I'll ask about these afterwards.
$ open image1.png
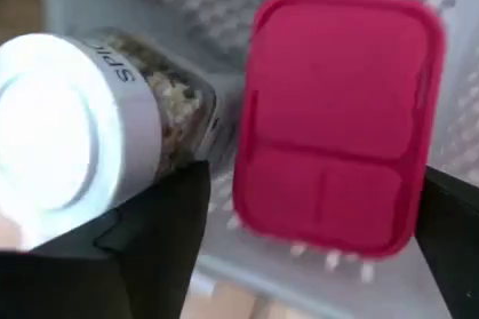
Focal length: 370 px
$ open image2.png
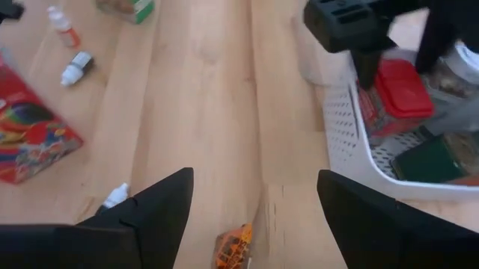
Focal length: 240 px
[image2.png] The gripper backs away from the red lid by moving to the left.
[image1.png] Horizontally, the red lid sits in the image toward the right.
